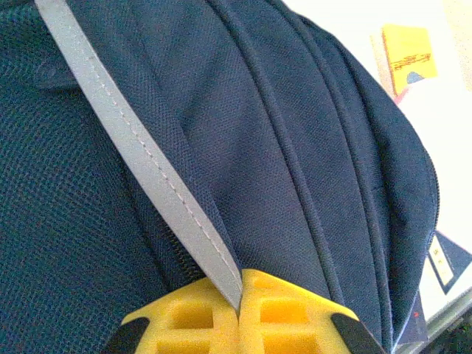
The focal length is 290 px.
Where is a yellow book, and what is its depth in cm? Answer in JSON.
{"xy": [408, 51], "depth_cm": 50.9}
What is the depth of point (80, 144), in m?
0.082
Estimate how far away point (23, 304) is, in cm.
7.9
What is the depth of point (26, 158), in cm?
8.1
